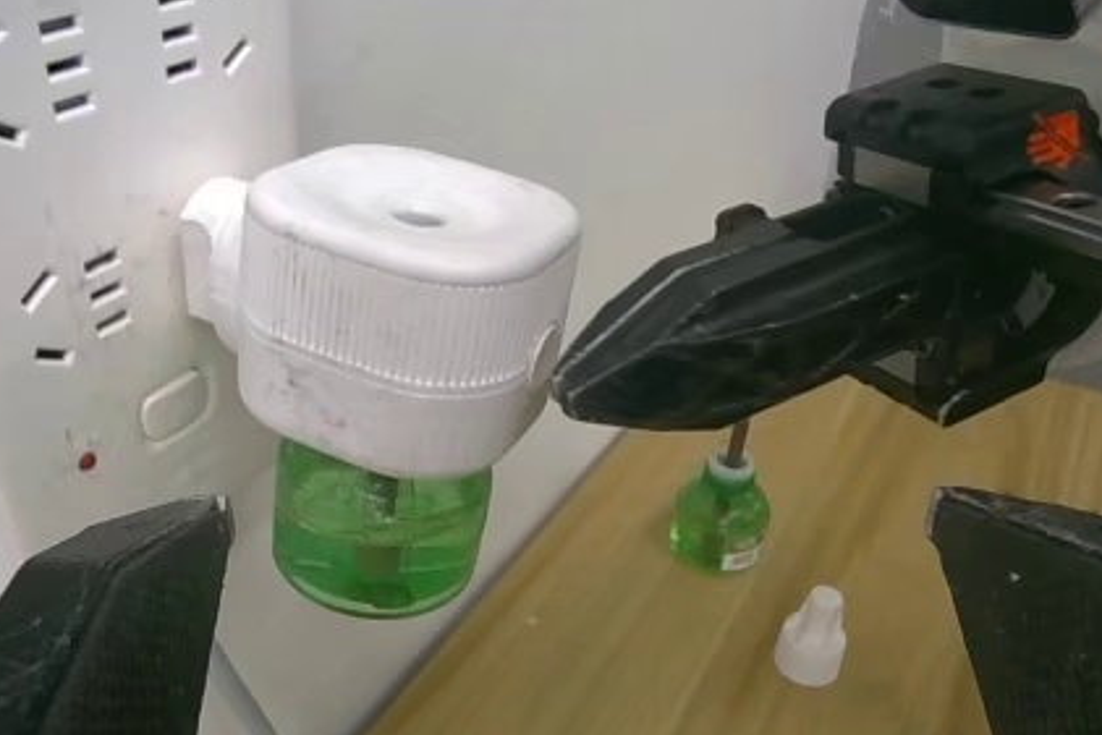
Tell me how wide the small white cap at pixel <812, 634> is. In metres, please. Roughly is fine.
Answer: Somewhere near 0.03 metres.
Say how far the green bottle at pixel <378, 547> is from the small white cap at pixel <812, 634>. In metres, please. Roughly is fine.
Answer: I'd say 0.28 metres.
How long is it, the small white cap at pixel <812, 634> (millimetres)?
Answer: 44 millimetres end to end.
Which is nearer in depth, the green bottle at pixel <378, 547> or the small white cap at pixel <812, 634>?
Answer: The green bottle sits closer.
